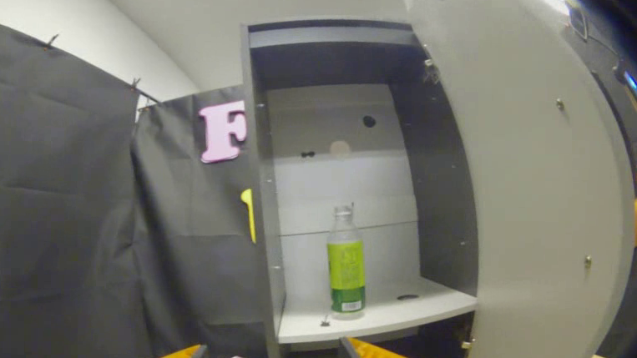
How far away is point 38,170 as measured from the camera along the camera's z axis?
1.698 ft

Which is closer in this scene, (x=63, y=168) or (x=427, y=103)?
(x=427, y=103)

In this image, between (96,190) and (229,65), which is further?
(229,65)

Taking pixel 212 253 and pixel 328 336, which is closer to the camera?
pixel 328 336

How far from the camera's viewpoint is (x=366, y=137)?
72.9cm

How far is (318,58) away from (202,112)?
2.639ft

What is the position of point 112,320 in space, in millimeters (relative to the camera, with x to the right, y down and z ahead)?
(-725, 584, 619)

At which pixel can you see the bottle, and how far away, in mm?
(346,261), 420 mm

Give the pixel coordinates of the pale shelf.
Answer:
(377, 314)

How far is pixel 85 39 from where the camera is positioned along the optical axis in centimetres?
104.4

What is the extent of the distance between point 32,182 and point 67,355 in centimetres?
69.8

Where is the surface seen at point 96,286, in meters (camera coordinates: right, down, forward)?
(-0.769, 0.425, 0.625)

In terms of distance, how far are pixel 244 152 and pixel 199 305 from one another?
0.749 meters

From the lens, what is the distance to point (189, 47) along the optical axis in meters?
2.215

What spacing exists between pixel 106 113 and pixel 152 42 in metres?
1.681

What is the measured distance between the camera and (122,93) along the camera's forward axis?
40.14 inches

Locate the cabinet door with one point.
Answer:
(532, 176)

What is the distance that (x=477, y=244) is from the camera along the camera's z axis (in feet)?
1.309

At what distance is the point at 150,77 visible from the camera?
71.94 inches

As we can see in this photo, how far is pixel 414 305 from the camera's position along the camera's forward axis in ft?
1.404
